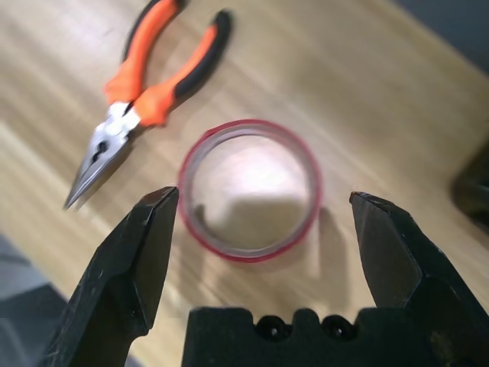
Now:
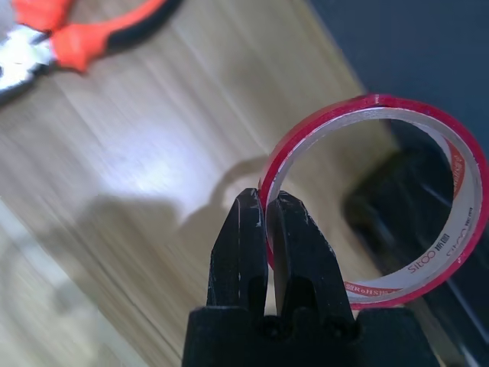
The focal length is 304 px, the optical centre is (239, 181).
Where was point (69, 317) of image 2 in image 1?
hidden
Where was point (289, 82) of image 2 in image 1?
[358, 71]
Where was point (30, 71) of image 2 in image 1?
[125, 137]
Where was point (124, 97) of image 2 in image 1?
[199, 135]
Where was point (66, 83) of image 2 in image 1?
[153, 137]
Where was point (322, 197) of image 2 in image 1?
[423, 188]
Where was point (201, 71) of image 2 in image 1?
[262, 90]
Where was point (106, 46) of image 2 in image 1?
[174, 96]
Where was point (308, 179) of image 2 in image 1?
[401, 171]
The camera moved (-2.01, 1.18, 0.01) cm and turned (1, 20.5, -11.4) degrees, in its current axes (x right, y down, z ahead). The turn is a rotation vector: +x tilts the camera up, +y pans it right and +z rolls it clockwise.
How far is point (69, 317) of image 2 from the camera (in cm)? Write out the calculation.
Same point in image 1: hidden, so can't triangulate
Estimated depth ≈ 16.0 cm
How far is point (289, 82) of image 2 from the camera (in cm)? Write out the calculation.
Same point in image 1: (358, 71)
Lens distortion: small
With the camera's turn undone = (358, 71) rotated by (-1, -20.5, 11.4) degrees = (261, 99)
Disparity in x = 261 - 289 = -28 px
Pixels from centre = 261 - 239 = 22 px
Depth = (focal length · move right - pixels from centre · move ahead) / disparity = (304 · (-2.01) - 22 · 0.01) / (-28) = (-611.04 - 0.22) / (-28) = -611.26 / (-28) = 21.8 cm
